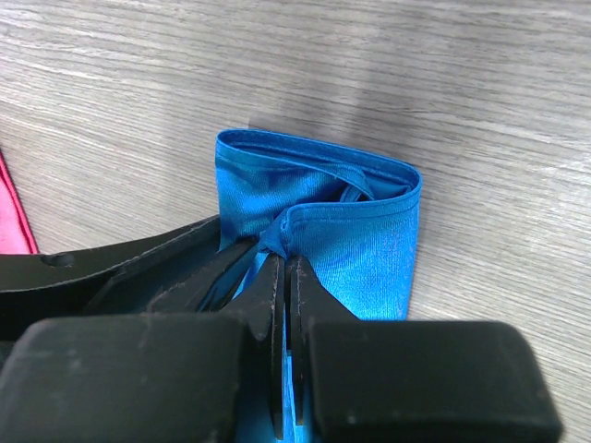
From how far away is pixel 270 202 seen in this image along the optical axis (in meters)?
0.150

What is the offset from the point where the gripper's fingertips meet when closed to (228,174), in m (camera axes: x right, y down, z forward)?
(-0.026, -0.038, 0.004)

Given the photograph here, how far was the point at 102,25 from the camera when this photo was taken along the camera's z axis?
17.4 centimetres

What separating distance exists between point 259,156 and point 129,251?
0.199 ft

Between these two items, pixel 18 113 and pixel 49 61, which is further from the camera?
pixel 18 113

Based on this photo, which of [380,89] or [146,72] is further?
[146,72]

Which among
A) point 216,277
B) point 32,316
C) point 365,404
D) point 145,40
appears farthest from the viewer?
point 145,40

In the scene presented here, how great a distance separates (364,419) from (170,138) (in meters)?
0.181

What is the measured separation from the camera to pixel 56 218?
0.250 meters

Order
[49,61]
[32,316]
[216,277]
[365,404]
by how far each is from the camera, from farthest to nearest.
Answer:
[49,61] > [216,277] > [32,316] > [365,404]

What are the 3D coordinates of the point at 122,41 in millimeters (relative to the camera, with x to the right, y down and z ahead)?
(-84, -87, 173)

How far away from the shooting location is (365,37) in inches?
5.21

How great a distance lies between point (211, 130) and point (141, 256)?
7.2cm

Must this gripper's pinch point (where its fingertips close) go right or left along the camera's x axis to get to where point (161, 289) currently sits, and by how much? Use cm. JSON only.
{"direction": "left", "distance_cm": 5.1}

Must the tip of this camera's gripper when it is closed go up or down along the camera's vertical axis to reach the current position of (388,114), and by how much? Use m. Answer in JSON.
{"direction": "up", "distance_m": 0.059}

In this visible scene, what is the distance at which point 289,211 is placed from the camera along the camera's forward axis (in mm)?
135

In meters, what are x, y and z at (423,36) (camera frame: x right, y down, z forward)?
(0.044, -0.064, 0.125)

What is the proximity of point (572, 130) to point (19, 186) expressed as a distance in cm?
31.6

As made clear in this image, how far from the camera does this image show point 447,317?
0.164m

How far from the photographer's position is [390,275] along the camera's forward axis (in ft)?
0.483

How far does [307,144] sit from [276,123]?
0.067 feet

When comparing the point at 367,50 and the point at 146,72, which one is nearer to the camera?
the point at 367,50

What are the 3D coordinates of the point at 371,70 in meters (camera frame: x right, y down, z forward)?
(0.028, -0.057, 0.136)

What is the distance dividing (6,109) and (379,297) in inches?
9.93

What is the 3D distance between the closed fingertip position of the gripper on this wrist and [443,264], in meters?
0.066

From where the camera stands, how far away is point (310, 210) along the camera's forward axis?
0.135 metres

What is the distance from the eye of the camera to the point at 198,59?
0.162 meters
